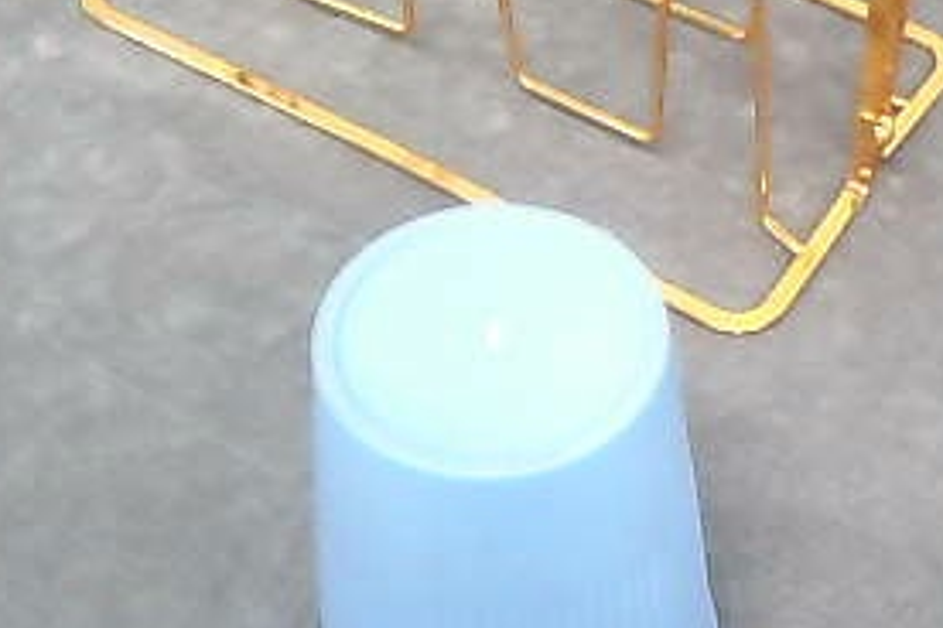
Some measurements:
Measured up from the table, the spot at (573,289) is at 4.4 in.
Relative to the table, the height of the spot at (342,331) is 4.4 in.
